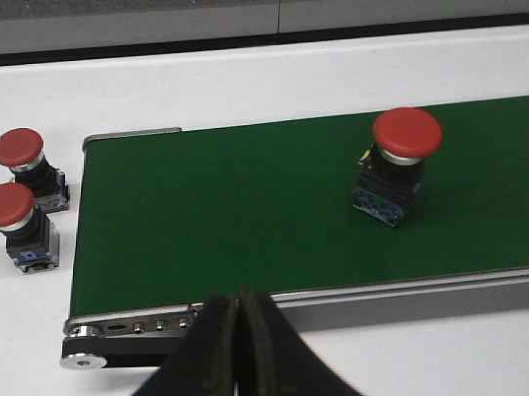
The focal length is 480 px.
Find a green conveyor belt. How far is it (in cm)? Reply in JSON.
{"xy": [190, 214], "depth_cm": 34.5}
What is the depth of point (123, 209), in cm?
34.9
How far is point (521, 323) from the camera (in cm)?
36.3
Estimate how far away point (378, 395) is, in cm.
33.8
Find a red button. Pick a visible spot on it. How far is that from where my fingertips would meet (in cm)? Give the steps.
Where the fingertips would meet: pixel (233, 354), depth ~ 11.6 cm
Red button: pixel (408, 132), depth ~ 29.1 cm
Ahead = object depth - fingertip depth = 29.1 - 11.6 = 17.5 cm
Right of the fingertips ~ 10.4 cm
Down from the fingertips ~ -8.3 cm
Distance = sqrt(ahead**2 + right**2 + down**2) = sqrt(17.5**2 + 10.4**2 + (-8.3)**2) = 22.0 cm
